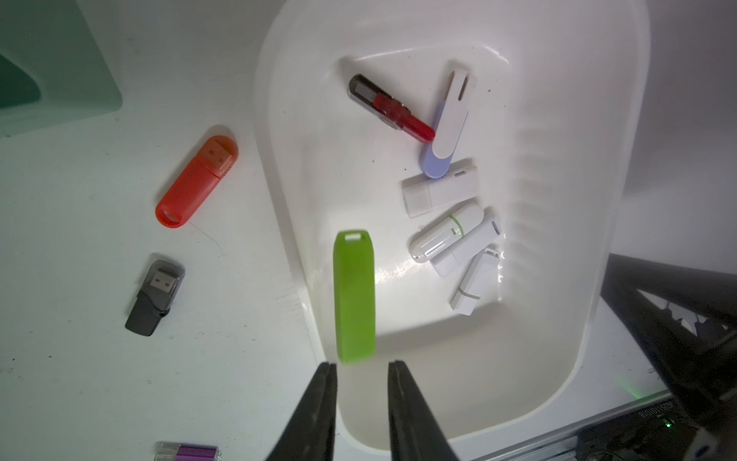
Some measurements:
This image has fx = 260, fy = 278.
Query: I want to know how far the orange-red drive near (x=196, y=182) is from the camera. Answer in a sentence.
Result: The picture puts the orange-red drive near (x=196, y=182) at a depth of 15.0 cm.
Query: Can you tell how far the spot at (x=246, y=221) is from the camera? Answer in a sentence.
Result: From the lens, the spot at (x=246, y=221) is about 17.0 cm away.
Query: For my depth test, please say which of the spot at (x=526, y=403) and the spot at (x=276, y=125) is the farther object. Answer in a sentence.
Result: For the spot at (x=526, y=403) versus the spot at (x=276, y=125), the deeper object is the spot at (x=526, y=403).
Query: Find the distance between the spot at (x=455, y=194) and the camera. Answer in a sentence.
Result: The spot at (x=455, y=194) sits 18.4 cm from the camera.
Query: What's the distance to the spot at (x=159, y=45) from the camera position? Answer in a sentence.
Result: The camera is separated from the spot at (x=159, y=45) by 13.2 cm.
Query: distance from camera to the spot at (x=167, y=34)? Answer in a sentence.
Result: The distance from the camera to the spot at (x=167, y=34) is 13.1 cm.
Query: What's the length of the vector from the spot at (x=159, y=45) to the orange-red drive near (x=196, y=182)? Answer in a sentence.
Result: The orange-red drive near (x=196, y=182) lies at a distance from the spot at (x=159, y=45) of about 6.6 cm.
